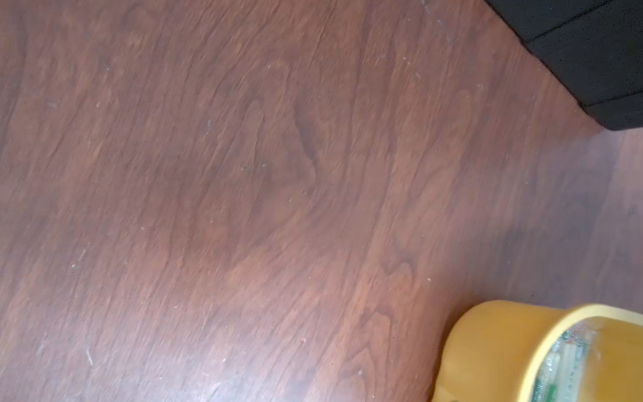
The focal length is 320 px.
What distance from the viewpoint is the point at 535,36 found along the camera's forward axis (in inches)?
9.08

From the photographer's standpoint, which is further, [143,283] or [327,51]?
[327,51]

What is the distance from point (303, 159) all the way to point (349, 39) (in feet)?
0.231

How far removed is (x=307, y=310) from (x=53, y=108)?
0.153m

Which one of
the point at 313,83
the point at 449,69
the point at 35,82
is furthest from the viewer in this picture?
the point at 449,69

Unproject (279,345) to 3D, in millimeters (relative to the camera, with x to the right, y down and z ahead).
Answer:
(-24, 76, 172)

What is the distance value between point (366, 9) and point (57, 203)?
0.187 meters

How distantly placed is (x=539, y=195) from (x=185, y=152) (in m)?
0.244

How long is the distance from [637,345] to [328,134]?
24.0 cm

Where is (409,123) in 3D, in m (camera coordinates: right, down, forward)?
(0.053, -0.044, 0.207)

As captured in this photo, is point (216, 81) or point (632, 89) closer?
point (216, 81)

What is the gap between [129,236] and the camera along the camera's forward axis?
14.7 cm

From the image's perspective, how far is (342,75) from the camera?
19.1cm

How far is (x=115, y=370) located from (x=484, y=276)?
22.8 cm

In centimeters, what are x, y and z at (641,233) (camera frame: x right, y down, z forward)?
(27.0, 2.7, 29.1)

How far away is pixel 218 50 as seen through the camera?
16.6 cm

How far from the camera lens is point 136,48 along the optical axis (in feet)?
0.499

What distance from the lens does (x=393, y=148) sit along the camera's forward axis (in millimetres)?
203

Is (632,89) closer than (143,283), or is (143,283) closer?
(143,283)

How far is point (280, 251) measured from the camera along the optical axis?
0.572 feet

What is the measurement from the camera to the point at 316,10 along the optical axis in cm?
18.7

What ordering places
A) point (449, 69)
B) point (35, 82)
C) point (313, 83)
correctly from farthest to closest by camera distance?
point (449, 69) > point (313, 83) > point (35, 82)

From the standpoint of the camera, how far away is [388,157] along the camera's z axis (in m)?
0.201
